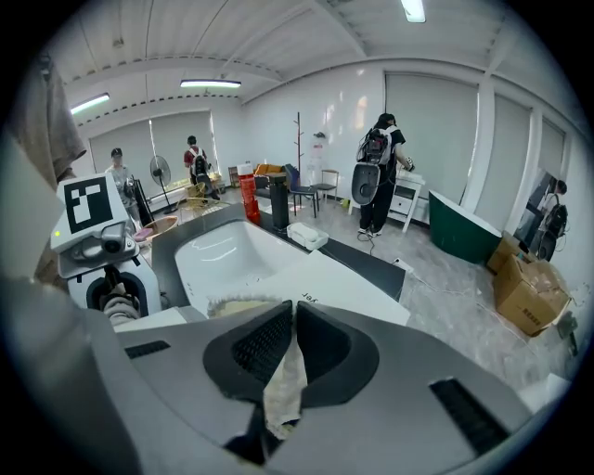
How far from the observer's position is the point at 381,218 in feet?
5.290

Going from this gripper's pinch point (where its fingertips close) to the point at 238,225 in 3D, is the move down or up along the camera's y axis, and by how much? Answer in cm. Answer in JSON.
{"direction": "up", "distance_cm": 8.8}

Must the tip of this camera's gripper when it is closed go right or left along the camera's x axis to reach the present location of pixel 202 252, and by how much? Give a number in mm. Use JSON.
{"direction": "left", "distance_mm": 322}

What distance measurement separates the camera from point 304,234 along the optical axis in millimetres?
402

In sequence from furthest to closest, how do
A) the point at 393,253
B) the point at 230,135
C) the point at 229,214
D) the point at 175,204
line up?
the point at 230,135, the point at 175,204, the point at 393,253, the point at 229,214

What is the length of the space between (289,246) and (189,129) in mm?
5081

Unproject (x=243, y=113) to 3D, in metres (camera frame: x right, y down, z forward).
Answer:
(-1.746, -3.996, 3.623)

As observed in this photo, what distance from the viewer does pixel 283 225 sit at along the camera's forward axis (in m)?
0.472

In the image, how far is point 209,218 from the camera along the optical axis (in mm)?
608

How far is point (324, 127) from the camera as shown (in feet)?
7.915

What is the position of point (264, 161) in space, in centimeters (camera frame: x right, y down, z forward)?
(-95.9, -221.1, 394.9)

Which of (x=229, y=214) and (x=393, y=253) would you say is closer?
(x=229, y=214)

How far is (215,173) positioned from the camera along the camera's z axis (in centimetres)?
398.0

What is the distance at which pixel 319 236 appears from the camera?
15.81 inches

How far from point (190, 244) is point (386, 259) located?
1.712 meters

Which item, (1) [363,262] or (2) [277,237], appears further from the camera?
(2) [277,237]

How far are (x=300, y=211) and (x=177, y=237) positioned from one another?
218.3cm

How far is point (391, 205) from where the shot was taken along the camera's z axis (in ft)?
6.027

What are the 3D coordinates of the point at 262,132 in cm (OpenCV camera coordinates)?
(-99.8, -298.0, 350.2)

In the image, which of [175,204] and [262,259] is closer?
[262,259]

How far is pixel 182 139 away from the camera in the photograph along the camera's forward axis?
9.598 feet

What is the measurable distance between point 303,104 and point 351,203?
2.435 m

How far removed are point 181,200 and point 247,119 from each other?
326.5 centimetres

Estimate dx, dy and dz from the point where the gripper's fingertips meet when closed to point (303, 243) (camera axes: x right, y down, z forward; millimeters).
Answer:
(28, -27, 289)

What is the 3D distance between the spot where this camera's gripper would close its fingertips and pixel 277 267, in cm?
36.9

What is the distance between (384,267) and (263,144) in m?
4.508

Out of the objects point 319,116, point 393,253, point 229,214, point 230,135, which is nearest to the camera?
point 229,214
